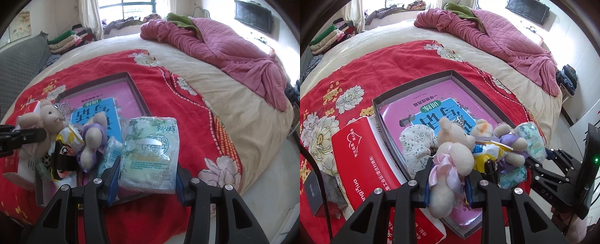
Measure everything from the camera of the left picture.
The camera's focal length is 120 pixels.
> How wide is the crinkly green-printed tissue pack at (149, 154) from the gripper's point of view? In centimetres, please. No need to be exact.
5
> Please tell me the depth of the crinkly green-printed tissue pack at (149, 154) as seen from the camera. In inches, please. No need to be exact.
4
